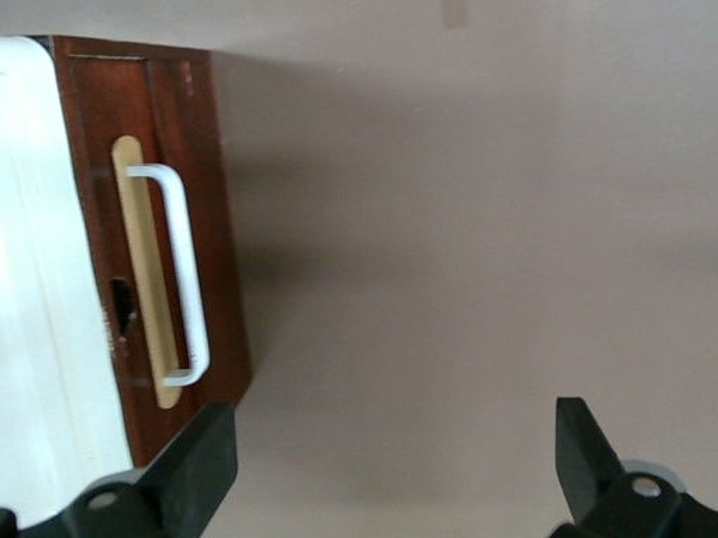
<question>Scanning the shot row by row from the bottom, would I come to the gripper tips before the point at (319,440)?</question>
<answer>no</answer>
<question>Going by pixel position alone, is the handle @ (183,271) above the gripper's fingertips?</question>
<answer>yes</answer>
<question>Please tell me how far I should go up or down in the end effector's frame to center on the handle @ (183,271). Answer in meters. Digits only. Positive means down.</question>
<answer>0.03</answer>
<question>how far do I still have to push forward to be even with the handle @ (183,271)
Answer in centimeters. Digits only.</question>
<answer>23</answer>
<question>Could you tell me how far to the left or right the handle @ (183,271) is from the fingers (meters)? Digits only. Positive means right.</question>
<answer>-0.17</answer>
